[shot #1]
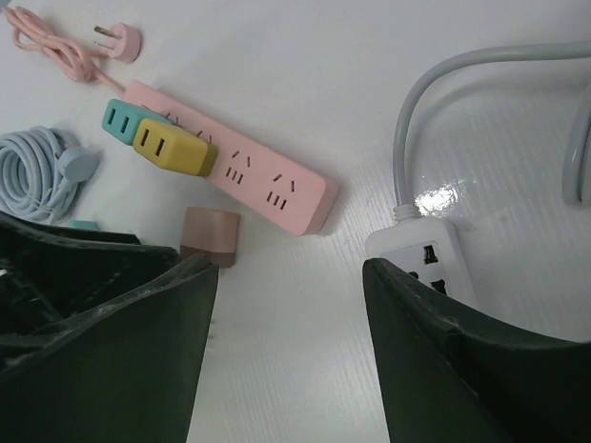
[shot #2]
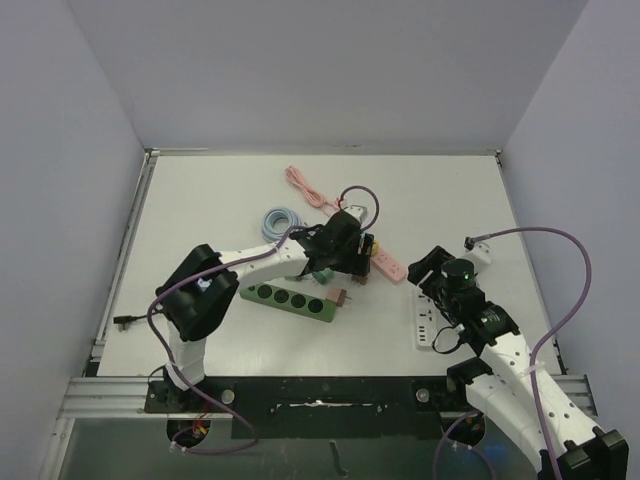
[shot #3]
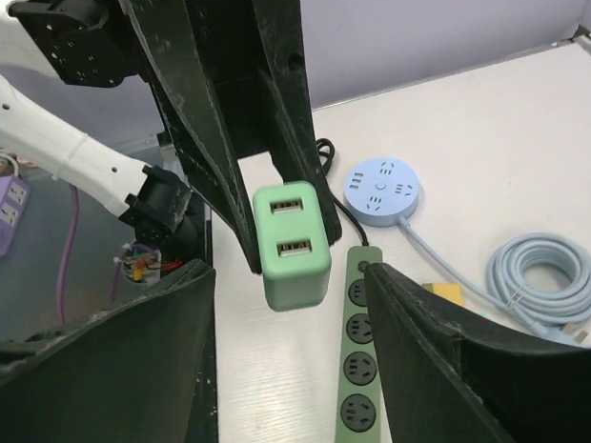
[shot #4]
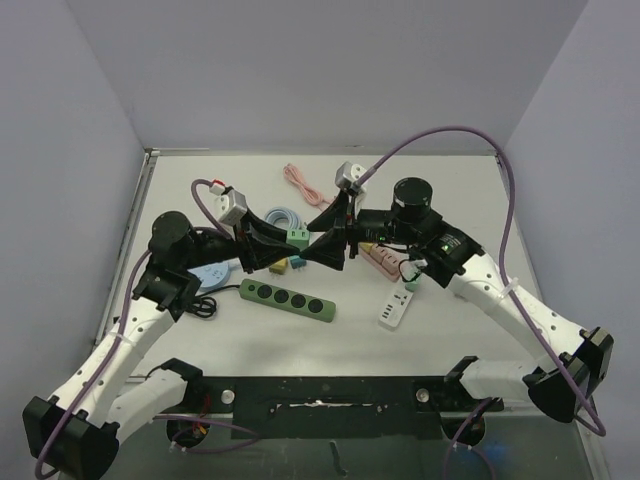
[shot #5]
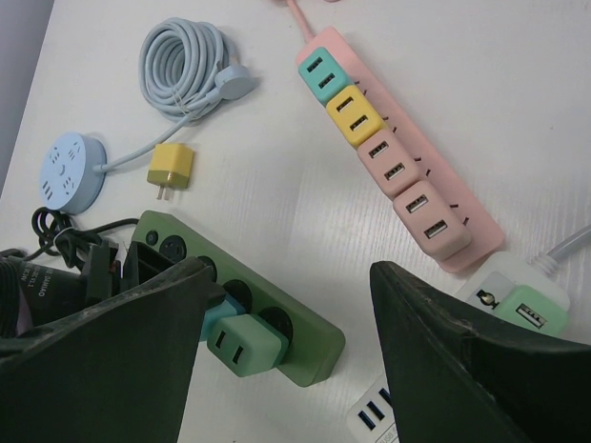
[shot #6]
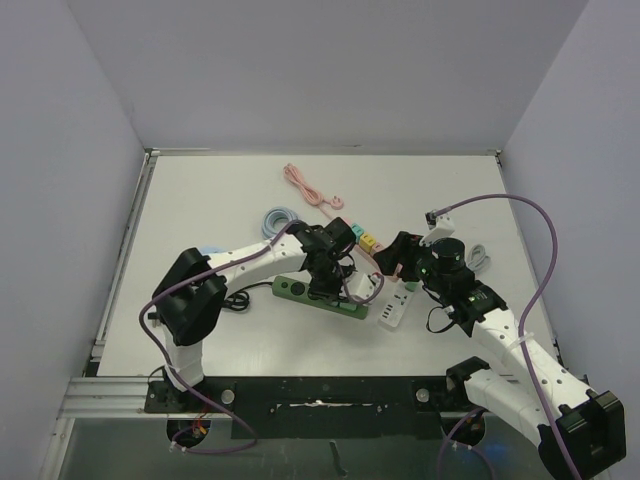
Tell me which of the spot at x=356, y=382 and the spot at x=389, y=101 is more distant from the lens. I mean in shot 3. spot at x=389, y=101
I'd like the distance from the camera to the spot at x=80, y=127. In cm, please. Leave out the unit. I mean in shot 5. 54.1
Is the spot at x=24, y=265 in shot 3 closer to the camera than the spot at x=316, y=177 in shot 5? Nope
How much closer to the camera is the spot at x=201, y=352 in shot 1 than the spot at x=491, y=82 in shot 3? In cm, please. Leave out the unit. 52.3
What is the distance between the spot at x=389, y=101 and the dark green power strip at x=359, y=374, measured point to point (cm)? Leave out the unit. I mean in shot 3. 48.3
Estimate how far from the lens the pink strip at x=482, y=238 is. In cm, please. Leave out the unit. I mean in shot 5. 23.3
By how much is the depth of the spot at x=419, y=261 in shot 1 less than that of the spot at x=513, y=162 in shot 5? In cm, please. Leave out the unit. 4.9
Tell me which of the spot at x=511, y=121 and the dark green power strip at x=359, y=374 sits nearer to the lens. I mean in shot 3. dark green power strip at x=359, y=374
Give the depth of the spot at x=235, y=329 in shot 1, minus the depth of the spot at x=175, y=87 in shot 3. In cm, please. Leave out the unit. 15.7
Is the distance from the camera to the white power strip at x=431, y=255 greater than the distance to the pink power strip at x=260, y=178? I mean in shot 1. Nope
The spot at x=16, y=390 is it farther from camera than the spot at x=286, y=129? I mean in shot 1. Nope
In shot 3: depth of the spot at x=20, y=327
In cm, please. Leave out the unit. 57.0
